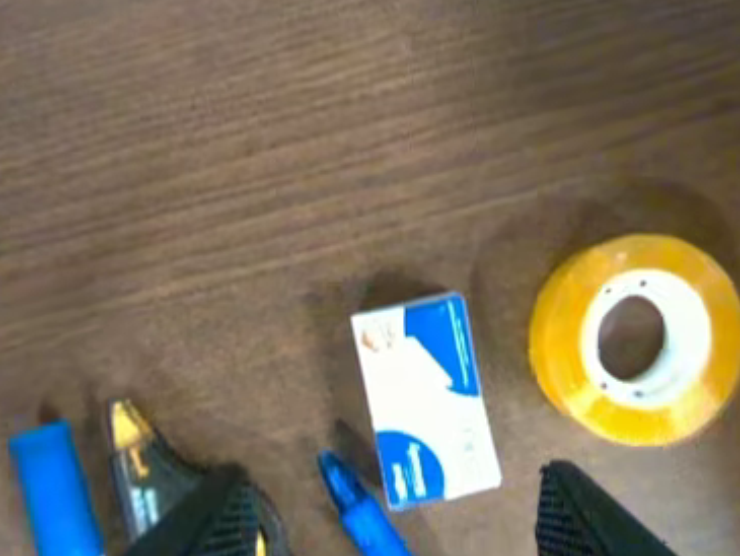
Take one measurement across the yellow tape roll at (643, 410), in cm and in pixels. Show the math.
Real size: about 5.6 cm
Edge pixels: (637, 236), (637, 445)
Size in the image = 445 - 236 = 209 px
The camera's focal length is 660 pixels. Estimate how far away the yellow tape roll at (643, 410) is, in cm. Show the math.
Depth = focal length * real size / size in the image = 660 * 5.6 / 209 = 17.7 cm
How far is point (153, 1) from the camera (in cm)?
19.9
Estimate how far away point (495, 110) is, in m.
0.20
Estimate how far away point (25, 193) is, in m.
0.19
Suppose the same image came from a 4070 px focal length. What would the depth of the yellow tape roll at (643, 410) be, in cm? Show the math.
Depth = focal length * real size / size in the image = 4070 * 5.6 / 209 = 109.1 cm
